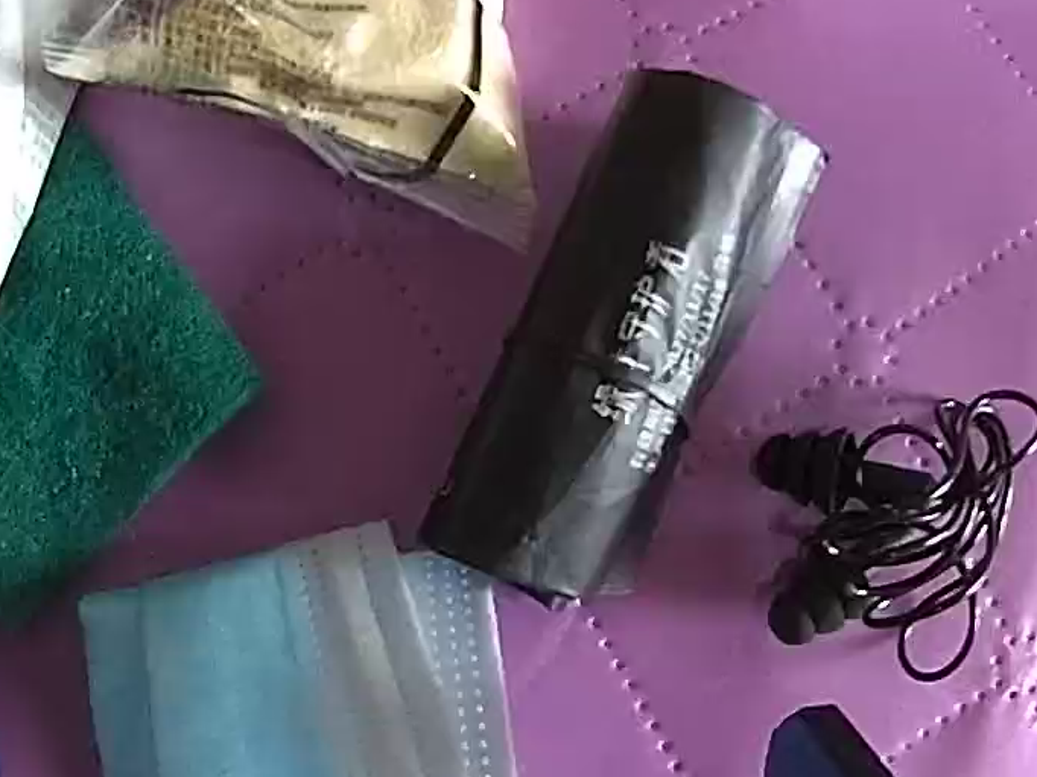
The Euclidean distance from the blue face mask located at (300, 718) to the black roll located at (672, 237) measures 3.2 inches.
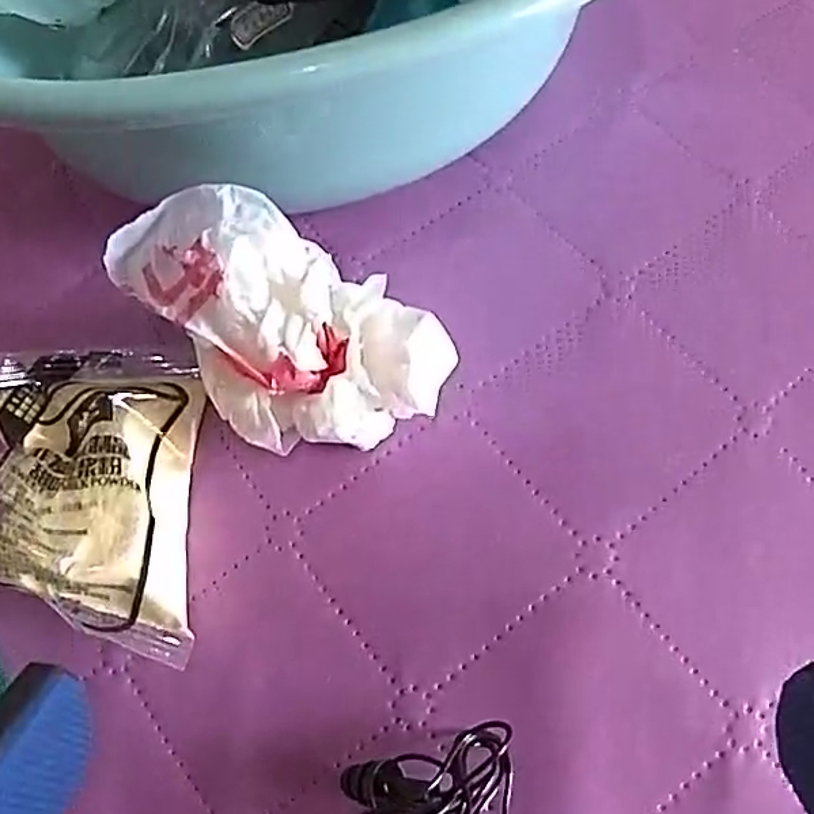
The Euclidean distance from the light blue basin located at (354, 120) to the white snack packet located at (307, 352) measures 2.4 inches.
